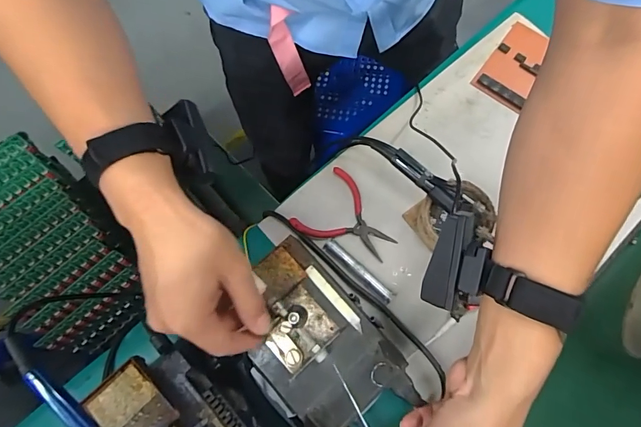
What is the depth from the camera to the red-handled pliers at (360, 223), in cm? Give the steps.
Edge pixels: (289, 218), (397, 242)
Real span across the line of sight: about 13.6 cm
Span in pixels = sqrt((397 - 289)^2 + (242 - 218)^2) = 111 px
Focal length: about 400 px
Depth = focal length * real span / span in pixels = 400 * 13.6 / 111 = 49.0 cm
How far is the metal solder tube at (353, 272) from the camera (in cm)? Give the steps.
Edge pixels: (325, 241), (390, 301)
Real span across the line of sight: about 10.5 cm
Span in pixels = sqrt((390 - 325)^2 + (301 - 241)^2) = 88 px
Depth = focal length * real span / span in pixels = 400 * 10.5 / 88 = 47.7 cm
